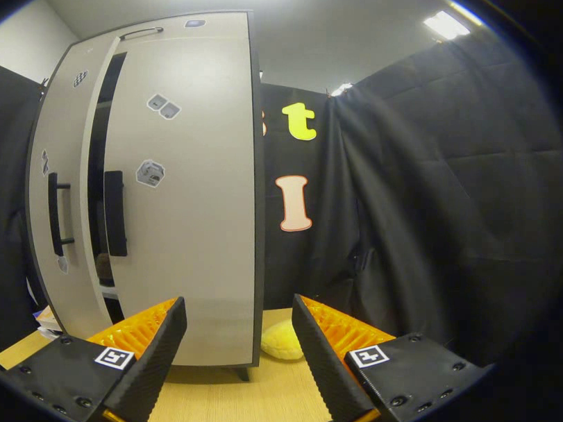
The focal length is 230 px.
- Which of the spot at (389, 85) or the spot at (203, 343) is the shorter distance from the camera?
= spot at (203, 343)
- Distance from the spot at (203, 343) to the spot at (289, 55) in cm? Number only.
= 179.9
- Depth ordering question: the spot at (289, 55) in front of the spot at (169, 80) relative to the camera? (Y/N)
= N.
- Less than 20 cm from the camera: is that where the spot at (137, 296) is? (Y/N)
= N.
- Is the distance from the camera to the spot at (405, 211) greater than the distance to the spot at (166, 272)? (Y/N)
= Y.
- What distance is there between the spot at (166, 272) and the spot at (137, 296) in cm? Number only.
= 7.7
